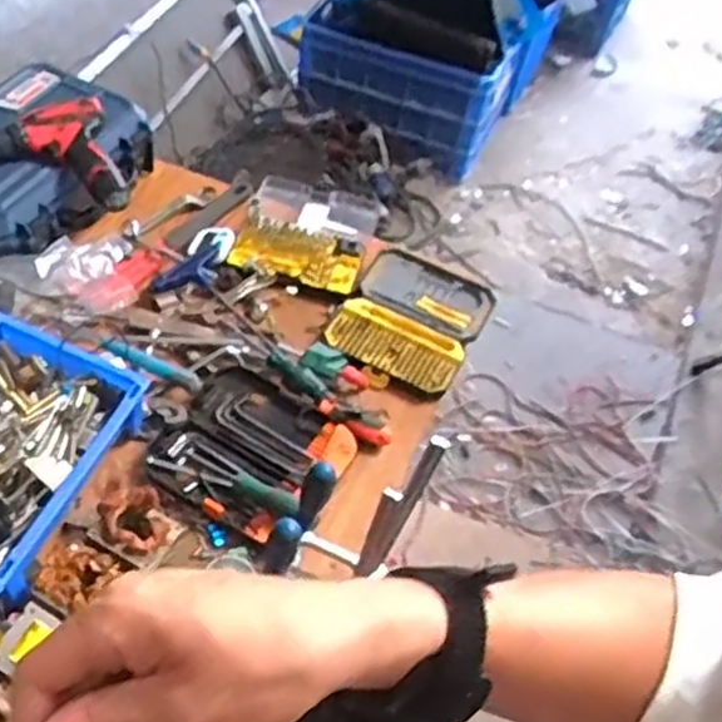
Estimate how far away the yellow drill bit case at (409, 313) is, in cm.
119.5
